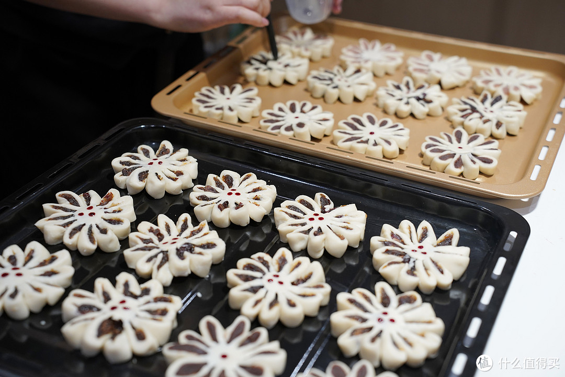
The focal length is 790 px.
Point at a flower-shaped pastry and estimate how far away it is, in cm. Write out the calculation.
Location: (120, 318)
Opposite edges: (61, 328), (177, 311)
Span in the image = sqrt((177 - 61)^2 + (328 - 311)^2) = 117 px
Real span ≈ 9.0 cm
Distance from the camera = focal length * real span / span in the image = 790 * 9.0 / 117 = 60.8 cm
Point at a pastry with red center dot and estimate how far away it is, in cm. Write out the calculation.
Location: (419, 256)
Opposite edges: (371, 249), (467, 264)
Span in the image = sqrt((467 - 371)^2 + (264 - 249)^2) = 97 px
Real span ≈ 8.1 cm
Distance from the camera = focal length * real span / span in the image = 790 * 8.1 / 97 = 66.0 cm
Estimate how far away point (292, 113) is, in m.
0.847
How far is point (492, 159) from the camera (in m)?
0.767
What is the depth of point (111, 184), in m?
0.745
